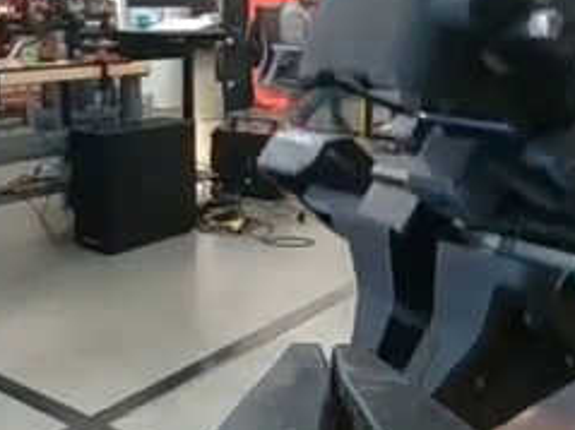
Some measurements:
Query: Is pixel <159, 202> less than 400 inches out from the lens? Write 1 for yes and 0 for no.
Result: 1
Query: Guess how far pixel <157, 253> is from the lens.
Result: 3683 millimeters
